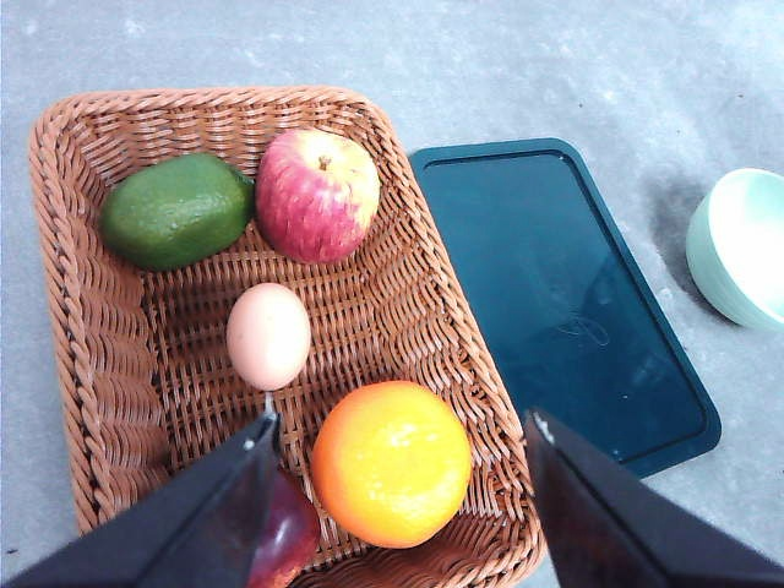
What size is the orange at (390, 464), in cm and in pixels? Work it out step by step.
Physical span ≈ 7.5 cm
Edges: (335, 520), (448, 406)
Span in pixels = √((448 - 335)² + (520 - 406)²) = 161 px
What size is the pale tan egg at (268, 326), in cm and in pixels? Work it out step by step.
Physical span ≈ 5.7 cm
Edges: (268, 283), (268, 390)
Span in pixels = 390 - 283 = 107 px
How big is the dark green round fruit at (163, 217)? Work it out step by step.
Physical span ≈ 8.2 cm
Edges: (104, 241), (251, 182)
Span in pixels = √((251 - 104)² + (241 - 182)²) = 158 px
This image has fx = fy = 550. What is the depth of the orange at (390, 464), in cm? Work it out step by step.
Depth = focal length · physical span / span in pixels = 550 · 7.5 / 161 = 25.6 cm
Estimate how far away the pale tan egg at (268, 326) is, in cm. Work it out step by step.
Depth = focal length · physical span / span in pixels = 550 · 5.7 / 107 = 29.3 cm
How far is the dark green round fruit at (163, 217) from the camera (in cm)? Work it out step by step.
Depth = focal length · physical span / span in pixels = 550 · 8.2 / 158 = 28.5 cm
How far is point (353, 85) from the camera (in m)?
0.450
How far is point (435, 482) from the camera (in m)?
0.253
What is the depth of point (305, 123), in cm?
35.5
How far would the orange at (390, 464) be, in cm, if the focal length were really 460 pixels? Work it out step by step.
Depth = focal length · physical span / span in pixels = 460 · 7.5 / 161 = 21.4 cm
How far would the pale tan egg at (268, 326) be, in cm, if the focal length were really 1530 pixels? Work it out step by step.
Depth = focal length · physical span / span in pixels = 1530 · 5.7 / 107 = 81.5 cm
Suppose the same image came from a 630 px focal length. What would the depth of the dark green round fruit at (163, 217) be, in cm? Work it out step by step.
Depth = focal length · physical span / span in pixels = 630 · 8.2 / 158 = 32.7 cm
